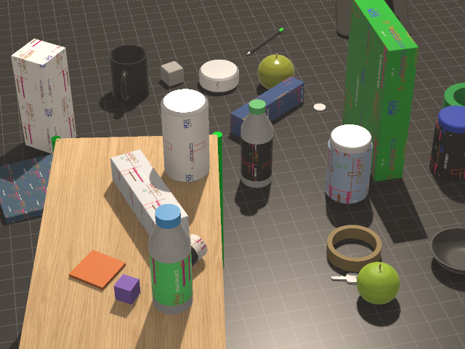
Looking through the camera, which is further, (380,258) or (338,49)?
(338,49)

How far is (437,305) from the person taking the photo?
5.289ft

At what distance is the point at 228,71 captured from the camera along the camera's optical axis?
83.13 inches

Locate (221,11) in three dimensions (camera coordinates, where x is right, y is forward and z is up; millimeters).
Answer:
(-25, 2392, 393)

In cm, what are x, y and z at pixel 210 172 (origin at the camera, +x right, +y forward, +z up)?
(-3.2, 144.8, 0.3)

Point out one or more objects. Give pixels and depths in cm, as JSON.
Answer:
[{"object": "bottle", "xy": [256, 146], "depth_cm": 179.7}]

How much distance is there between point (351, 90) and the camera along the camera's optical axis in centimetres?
193.4

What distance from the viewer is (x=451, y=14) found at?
2.373 metres

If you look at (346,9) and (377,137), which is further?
(346,9)

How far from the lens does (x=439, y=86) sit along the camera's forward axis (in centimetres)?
212.7

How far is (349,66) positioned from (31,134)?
2.072 feet

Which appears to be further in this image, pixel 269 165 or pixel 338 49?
pixel 338 49

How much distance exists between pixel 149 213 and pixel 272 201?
543 millimetres

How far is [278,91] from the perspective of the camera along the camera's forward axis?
2.029 m

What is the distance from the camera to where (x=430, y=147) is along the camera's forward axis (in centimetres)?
195.4

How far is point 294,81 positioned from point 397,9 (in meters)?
0.459

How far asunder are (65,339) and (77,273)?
0.364ft

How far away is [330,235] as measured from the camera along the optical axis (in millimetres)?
1712
